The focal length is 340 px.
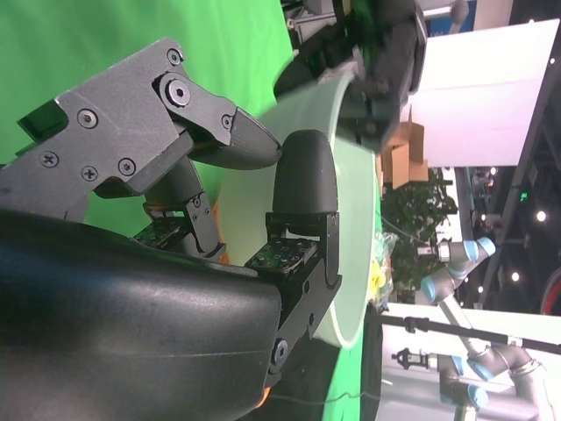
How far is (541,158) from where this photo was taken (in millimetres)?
4435

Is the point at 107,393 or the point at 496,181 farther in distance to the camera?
the point at 496,181

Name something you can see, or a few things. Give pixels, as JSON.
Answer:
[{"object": "pale green bowl", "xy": [351, 219]}]

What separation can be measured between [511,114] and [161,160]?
9.916 ft

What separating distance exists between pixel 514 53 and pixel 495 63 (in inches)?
4.43

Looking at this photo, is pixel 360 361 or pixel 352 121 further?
pixel 360 361

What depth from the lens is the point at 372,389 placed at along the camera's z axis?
1165mm

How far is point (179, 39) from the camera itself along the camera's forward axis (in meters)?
0.389

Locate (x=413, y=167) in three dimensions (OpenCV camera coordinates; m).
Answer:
(1.008, -0.335, 2.671)

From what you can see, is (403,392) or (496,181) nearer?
(403,392)

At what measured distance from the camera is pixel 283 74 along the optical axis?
0.846ft

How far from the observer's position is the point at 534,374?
4.836 ft

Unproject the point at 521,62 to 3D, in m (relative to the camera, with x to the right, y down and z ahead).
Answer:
(1.604, -0.995, 2.279)

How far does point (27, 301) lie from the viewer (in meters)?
0.061

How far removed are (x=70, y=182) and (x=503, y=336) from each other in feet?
3.293

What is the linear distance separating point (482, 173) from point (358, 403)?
5.256 meters

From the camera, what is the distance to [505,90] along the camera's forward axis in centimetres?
240.1

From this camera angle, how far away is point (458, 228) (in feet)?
17.670
